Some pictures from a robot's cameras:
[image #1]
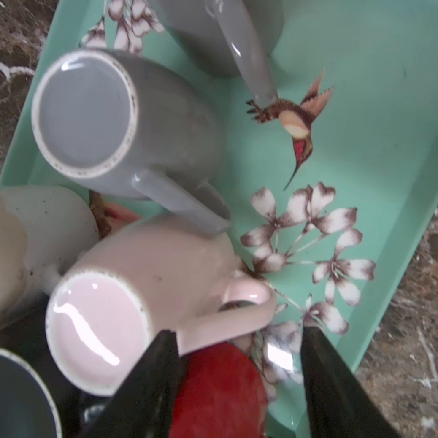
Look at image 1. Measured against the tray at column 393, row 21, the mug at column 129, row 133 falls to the left in the image.
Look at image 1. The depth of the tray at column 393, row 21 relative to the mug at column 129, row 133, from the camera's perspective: farther.
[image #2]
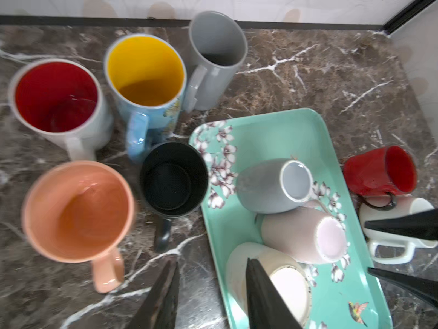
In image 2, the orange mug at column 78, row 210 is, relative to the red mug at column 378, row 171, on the left.
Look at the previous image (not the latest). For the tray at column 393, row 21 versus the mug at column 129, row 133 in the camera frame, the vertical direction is up.
